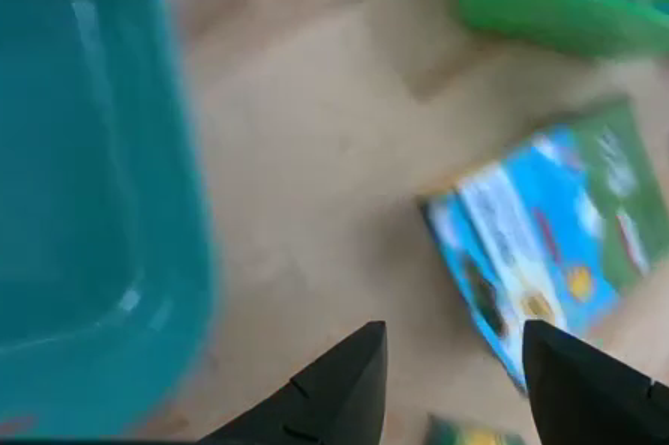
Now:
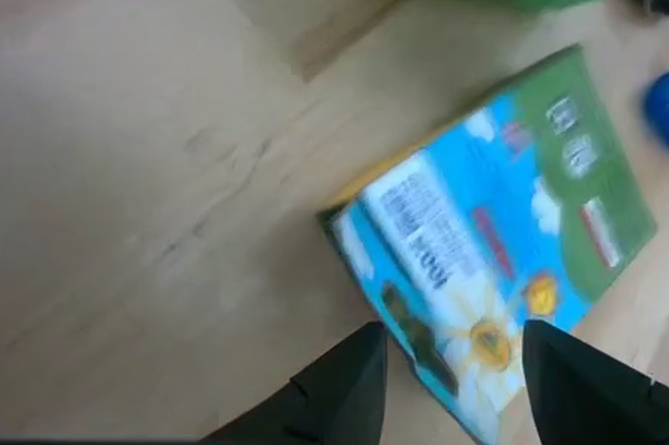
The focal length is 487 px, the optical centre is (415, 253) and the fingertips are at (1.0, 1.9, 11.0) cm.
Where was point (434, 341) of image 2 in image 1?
[495, 300]
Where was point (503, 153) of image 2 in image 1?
[561, 171]
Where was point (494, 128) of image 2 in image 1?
[556, 151]
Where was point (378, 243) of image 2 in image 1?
[465, 225]
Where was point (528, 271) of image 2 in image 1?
[570, 262]
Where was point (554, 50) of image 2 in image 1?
[608, 99]
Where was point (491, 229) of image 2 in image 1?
[546, 226]
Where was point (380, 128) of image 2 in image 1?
[470, 141]
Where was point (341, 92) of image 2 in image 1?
[444, 113]
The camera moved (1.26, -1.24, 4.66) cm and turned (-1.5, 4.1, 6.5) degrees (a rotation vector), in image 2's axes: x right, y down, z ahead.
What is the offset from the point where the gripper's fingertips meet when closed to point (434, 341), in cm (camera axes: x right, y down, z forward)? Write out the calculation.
In image 1: (495, 300)
Lens distortion: small
Corrected for the turn = (495, 300) rotated by (1.5, -4.1, -6.5) degrees = (464, 280)
Shift in y = 280 - 341 = -61 px
Pixels from centre = 280 - 253 = 27 px
Depth = (focal length * move down - pixels from centre * move ahead) / shift = (487 * (-1.24) - 27 * 4.66) / (-61) = (-603.88 - 125.82) / (-61) = -729.7 / (-61) = 12.0 cm
Right of the camera = (x - centre x) * depth / focal length = (434 - 415) * 12.0 / 487 = 0.5 cm
Down from the camera = (y - centre y) * depth / focal length = (341 - 253) * 12.0 / 487 = 2.2 cm
From the fingertips = (right, down, depth) - fingertips = (0.5, 2.2, 12.0) - (1.0, 1.9, 11.0) = (-0.5, 0.3, 1.0) cm
Between the fingers? maybe
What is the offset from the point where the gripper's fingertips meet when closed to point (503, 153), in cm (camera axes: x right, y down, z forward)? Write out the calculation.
In image 1: (561, 171)
Lens distortion: small
Corrected for the turn = (561, 171) rotated by (1.5, -4.1, -6.5) degrees = (514, 146)
Shift in x = 514 - 503 = 11 px
Pixels from centre = 514 - 415 = 99 px
Depth = (focal length * move right - pixels from centre * move ahead) / shift = (487 * 1.26 - 99 * 4.66) / 11 = (613.62 - 461.34) / 11 = 152.28 / 11 = 13.8 cm
Right of the camera = (x - centre x) * depth / focal length = (503 - 415) * 13.8 / 487 = 2.5 cm
Down from the camera = (y - centre y) * depth / focal length = (153 - 253) * 13.8 / 487 = -2.8 cm
From the fingertips = (right, down, depth) - fingertips = (2.5, -2.8, 13.8) - (1.0, 1.9, 11.0) = (1.5, -4.7, 2.8) cm
Between the fingers? no
